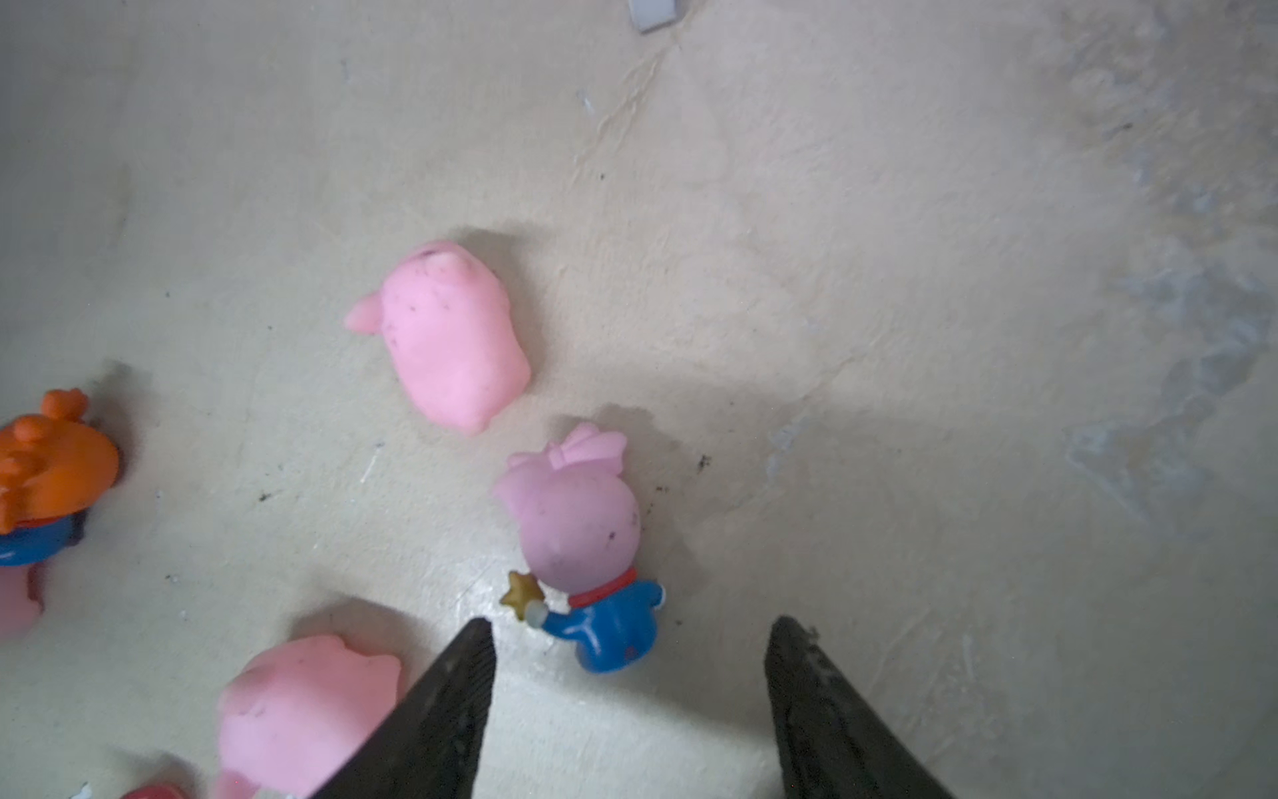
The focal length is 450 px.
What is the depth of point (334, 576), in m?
0.134
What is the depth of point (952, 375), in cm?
11.2
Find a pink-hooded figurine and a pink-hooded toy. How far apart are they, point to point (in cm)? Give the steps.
Pink-hooded figurine: at (561, 489), depth ~ 10.3 cm
Pink-hooded toy: at (436, 311), depth ~ 10.5 cm
Difference across the image ~ 4.8 cm
Depth difference = 10.5 - 10.3 = 0.2 cm
Distance = sqrt(difference across the image**2 + depth difference**2) = sqrt(4.8**2 + 0.2**2) = 4.8 cm
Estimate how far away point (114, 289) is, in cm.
14.9
